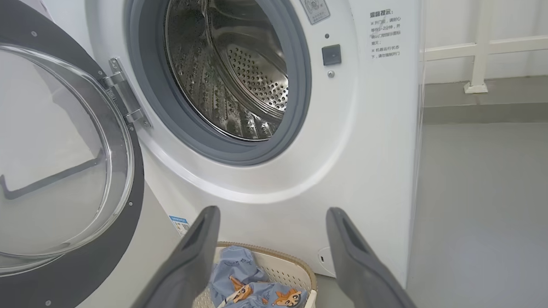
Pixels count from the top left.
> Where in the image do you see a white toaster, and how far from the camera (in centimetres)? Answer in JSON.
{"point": null, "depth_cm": null}
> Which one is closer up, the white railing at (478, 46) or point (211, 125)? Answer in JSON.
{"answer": "point (211, 125)"}
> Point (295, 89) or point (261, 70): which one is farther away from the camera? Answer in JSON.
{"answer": "point (261, 70)"}
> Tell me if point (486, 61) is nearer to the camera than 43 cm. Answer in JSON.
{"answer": false}
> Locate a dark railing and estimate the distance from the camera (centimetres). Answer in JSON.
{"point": null, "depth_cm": null}
